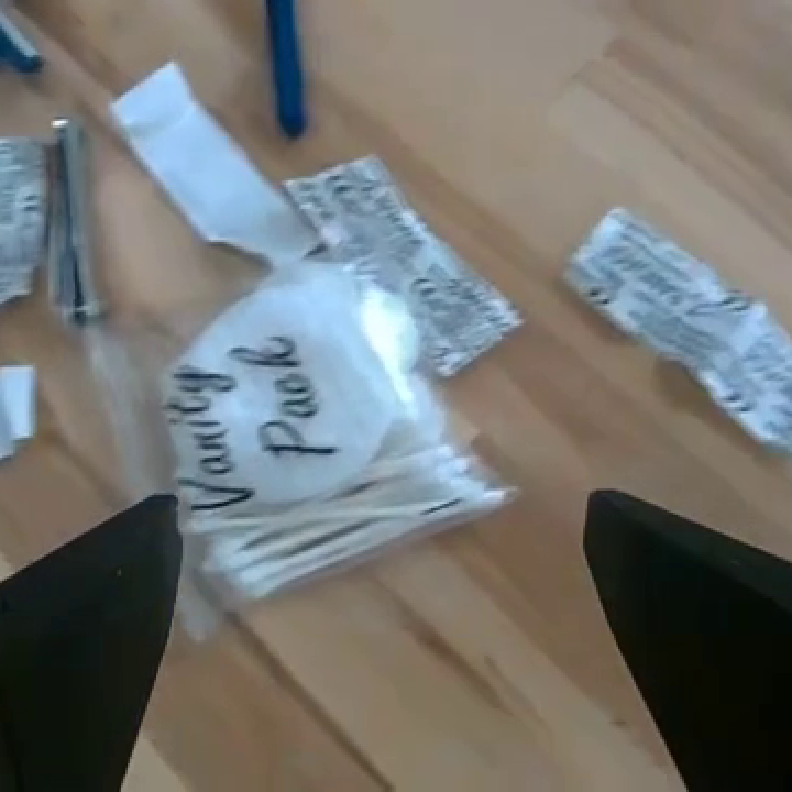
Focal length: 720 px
Say the move that gets the fingers lined up with the small silvery metal clip at pixel (73,267). Round it.
left by 4 inches and up by 0 inches
how much further forward from fingertips to the small silvery metal clip at pixel (73,267)
Round it.
about 6 inches
